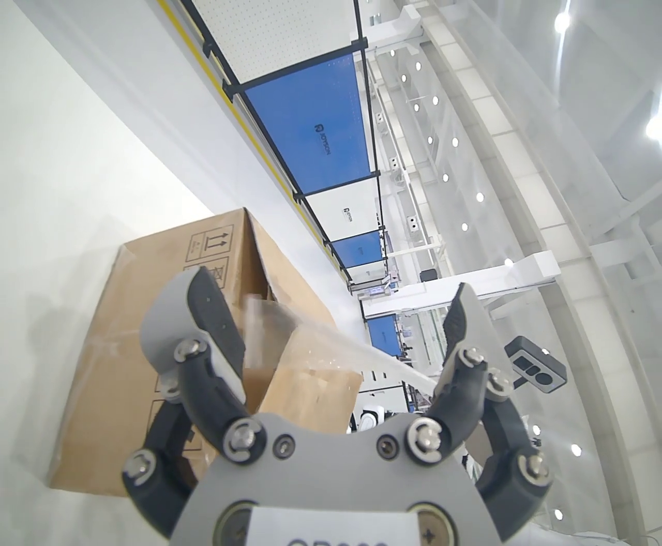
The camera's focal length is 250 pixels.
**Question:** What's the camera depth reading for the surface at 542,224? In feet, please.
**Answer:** Approximately 19.8 feet.

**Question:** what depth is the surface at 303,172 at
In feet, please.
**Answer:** 9.4 feet from the camera.

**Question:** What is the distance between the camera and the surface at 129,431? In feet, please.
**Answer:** About 0.5 feet.

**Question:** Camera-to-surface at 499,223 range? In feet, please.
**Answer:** 23.6 feet from the camera.

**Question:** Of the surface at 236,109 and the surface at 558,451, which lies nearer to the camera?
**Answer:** Should be the surface at 236,109.

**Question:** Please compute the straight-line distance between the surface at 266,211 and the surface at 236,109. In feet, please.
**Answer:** Around 2.8 feet, point to point.

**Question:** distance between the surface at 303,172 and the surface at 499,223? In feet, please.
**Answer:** I get 22.2 feet.

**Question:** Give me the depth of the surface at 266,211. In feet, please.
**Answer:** It's 7.2 feet away.

